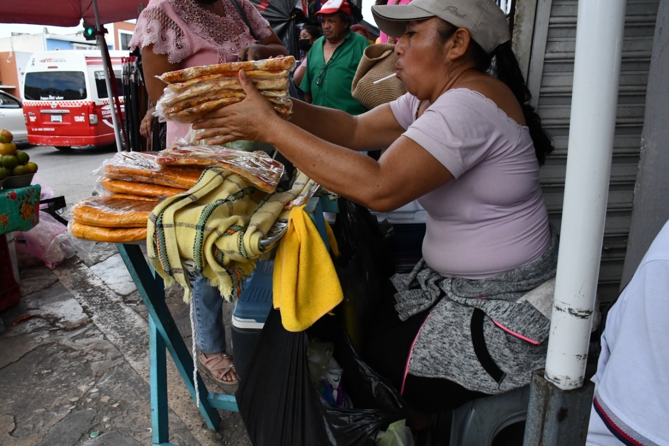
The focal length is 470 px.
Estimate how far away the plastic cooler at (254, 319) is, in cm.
158.3
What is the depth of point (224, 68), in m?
1.18
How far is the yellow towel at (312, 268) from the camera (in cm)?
115.4
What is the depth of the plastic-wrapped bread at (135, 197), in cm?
123.1
